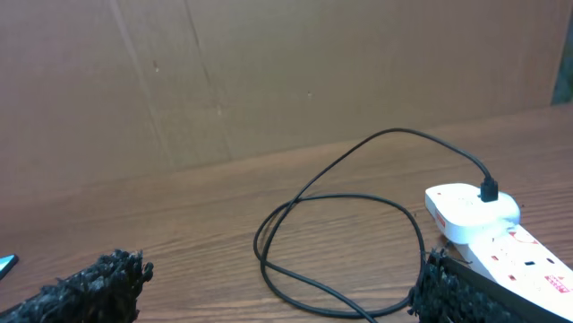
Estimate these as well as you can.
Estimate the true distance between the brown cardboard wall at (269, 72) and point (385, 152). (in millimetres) about 271 mm
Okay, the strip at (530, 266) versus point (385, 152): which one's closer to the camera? the strip at (530, 266)
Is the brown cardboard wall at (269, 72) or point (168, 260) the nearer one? point (168, 260)
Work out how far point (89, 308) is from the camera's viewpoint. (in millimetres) about 71 mm
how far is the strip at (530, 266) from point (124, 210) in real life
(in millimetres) about 600 mm
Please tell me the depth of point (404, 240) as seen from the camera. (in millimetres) about 340 mm
